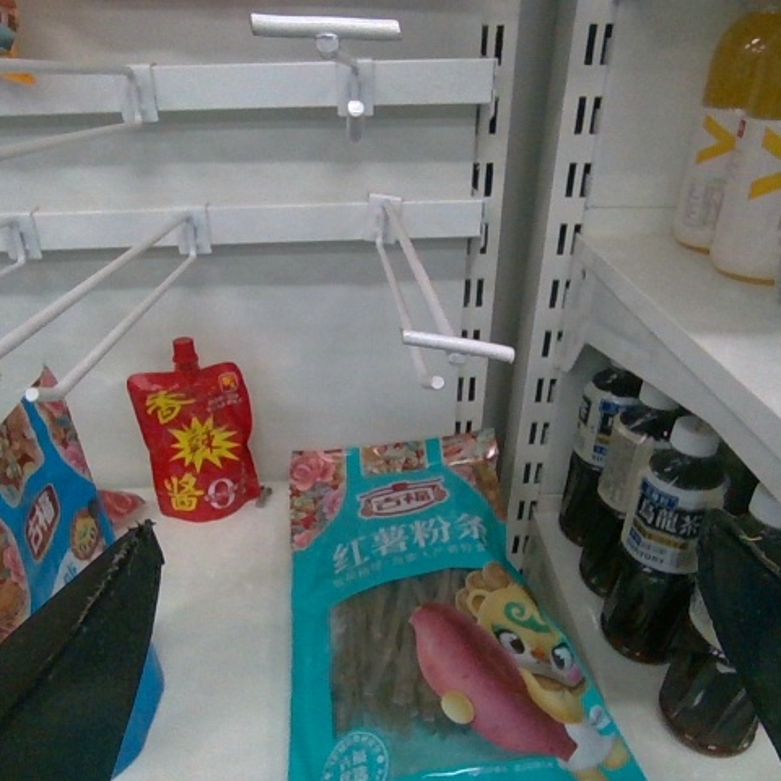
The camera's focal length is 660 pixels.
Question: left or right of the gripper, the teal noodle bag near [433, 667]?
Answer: right

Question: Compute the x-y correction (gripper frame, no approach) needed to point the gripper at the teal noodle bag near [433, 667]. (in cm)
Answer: right 3.4 cm, down 27.8 cm

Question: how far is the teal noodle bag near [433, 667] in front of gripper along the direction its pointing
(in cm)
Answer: about 19.3 cm

